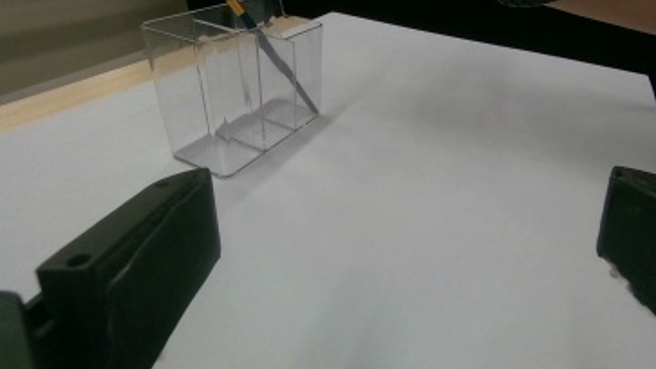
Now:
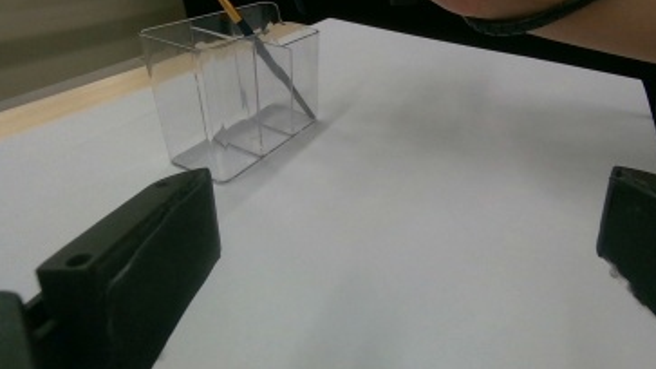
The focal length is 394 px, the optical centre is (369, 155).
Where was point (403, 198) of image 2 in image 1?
[408, 193]
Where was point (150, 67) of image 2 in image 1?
[152, 61]
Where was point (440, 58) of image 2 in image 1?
[444, 52]
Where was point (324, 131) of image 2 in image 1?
[327, 125]
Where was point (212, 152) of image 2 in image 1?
[214, 147]
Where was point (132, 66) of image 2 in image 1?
[134, 59]
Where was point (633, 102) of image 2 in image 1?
[642, 95]
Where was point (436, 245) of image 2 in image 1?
[442, 241]
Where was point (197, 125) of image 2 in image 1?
[200, 119]
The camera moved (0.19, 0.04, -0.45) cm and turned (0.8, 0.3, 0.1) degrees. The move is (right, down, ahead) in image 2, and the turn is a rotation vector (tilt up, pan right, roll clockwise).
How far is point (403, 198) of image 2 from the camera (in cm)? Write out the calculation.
In image 1: (408, 193)
Lens distortion: small
Corrected for the turn = (408, 193) rotated by (-0.8, -0.3, -0.1) degrees = (406, 198)
Parallax in x = 406 - 403 = 3 px, too small to triangulate
Depth by eye ~ 29.1 cm
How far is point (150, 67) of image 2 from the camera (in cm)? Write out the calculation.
In image 1: (152, 61)
Lens distortion: small
Corrected for the turn = (152, 61) rotated by (-0.8, -0.3, -0.1) degrees = (150, 67)
Parallax in x = 150 - 150 = 0 px, too small to triangulate
Depth by eye ~ 26.0 cm
